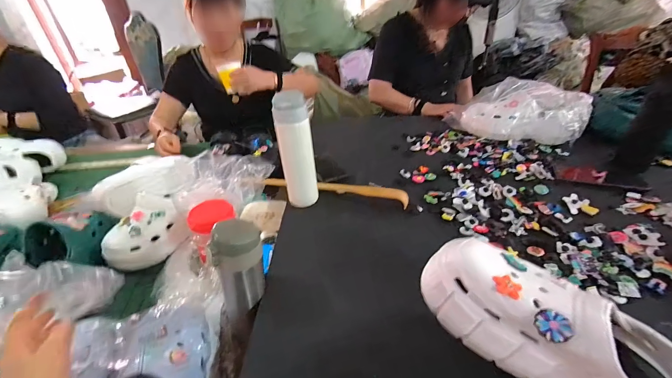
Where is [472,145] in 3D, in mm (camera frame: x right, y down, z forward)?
(358, -115, 773)

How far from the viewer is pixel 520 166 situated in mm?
701

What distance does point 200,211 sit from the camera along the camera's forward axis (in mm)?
572

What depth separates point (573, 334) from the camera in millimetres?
240

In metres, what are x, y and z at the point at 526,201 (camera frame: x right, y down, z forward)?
(0.381, 0.026, 0.587)

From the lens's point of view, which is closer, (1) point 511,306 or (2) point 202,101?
(1) point 511,306

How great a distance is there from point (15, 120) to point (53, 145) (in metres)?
0.317

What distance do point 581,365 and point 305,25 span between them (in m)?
2.878

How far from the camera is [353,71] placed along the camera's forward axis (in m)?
2.454

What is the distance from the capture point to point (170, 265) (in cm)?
61.3

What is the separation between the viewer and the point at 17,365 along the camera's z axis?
281 millimetres

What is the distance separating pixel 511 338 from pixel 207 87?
121.2cm

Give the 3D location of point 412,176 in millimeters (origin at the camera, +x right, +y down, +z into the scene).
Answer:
(184, -30, 704)

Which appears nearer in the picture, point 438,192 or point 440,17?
point 438,192

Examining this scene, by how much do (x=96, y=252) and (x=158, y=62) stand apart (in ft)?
7.166

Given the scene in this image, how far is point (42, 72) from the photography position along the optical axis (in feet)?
4.086

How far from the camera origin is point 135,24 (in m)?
2.189

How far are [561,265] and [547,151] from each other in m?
0.424

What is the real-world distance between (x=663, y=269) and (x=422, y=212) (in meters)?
0.358

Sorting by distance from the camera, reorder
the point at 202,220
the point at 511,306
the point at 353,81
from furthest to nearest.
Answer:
1. the point at 353,81
2. the point at 202,220
3. the point at 511,306

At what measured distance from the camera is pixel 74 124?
1.363 m

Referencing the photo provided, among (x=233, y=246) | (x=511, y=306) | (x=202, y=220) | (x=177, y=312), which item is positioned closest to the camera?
(x=511, y=306)

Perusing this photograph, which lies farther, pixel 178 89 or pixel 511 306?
pixel 178 89
